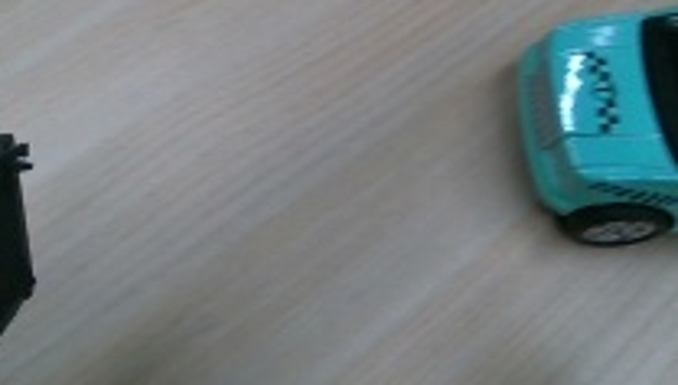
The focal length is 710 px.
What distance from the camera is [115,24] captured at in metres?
0.140

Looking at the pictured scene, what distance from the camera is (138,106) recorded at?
5.27 inches

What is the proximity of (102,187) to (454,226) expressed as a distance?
6.5 cm

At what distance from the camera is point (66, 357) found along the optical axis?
116 millimetres

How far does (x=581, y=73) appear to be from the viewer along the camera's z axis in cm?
12.1

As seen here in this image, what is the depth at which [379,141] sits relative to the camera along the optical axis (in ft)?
0.450

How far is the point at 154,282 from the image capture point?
122 millimetres

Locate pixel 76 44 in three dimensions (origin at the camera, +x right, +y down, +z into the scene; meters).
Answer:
(-0.053, -0.030, 0.137)

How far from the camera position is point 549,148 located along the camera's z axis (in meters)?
0.123

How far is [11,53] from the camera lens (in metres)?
0.135

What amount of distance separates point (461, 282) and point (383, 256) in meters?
0.015

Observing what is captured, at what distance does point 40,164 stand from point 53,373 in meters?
0.037

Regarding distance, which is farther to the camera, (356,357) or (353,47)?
(353,47)

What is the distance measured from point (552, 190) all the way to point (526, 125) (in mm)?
13

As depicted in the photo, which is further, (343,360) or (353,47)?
(353,47)

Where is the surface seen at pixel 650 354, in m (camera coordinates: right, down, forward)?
(0.054, 0.028, 0.128)

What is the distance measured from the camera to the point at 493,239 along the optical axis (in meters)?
0.132

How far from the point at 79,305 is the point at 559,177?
8.3cm

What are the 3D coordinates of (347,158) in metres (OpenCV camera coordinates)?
(0.001, -0.007, 0.135)

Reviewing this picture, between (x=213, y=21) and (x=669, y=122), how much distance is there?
87mm
